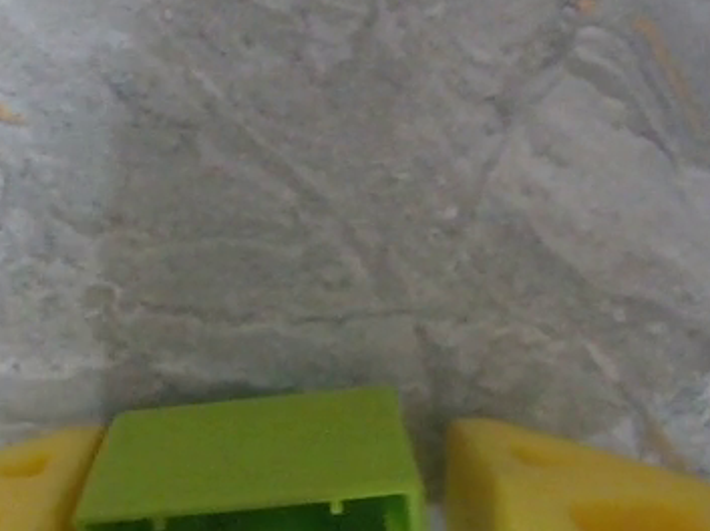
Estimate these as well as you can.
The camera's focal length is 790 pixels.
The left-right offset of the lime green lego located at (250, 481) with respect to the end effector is 0.3 cm left.
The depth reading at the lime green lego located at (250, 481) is 7.4 cm.
